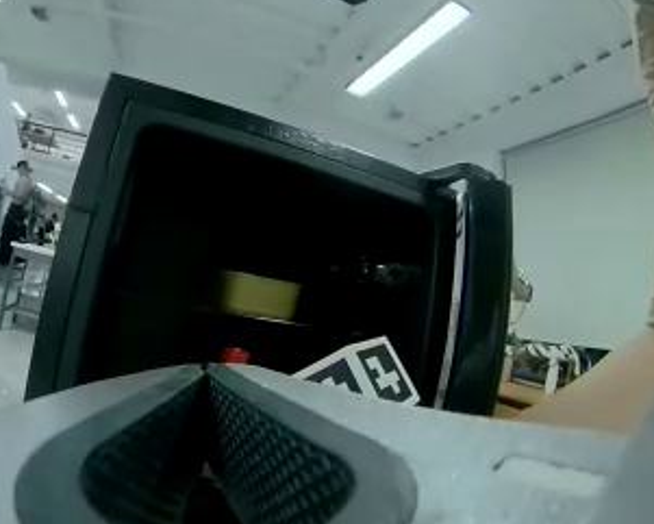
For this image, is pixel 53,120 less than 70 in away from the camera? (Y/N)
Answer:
N
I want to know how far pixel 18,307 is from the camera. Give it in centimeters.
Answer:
Looks like 213.5 cm.
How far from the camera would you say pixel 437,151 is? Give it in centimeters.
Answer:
418.4 cm, roughly.
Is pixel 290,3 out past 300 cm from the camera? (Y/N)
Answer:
N
